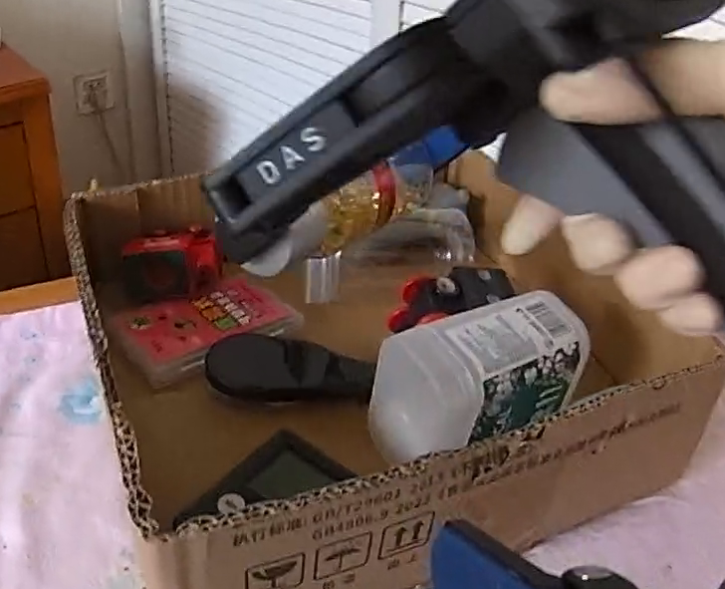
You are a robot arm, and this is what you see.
point (6, 58)–point (329, 123) distance (meters) = 1.140
point (479, 429) depth (from camera) (meters) = 0.275
camera range to point (630, 463) (meters) = 0.289
distance from camera to point (329, 123) (meters) = 0.182
point (106, 545) or point (220, 348) in front = point (106, 545)
Euclidean distance point (106, 545) to point (479, 429) (meters) = 0.157
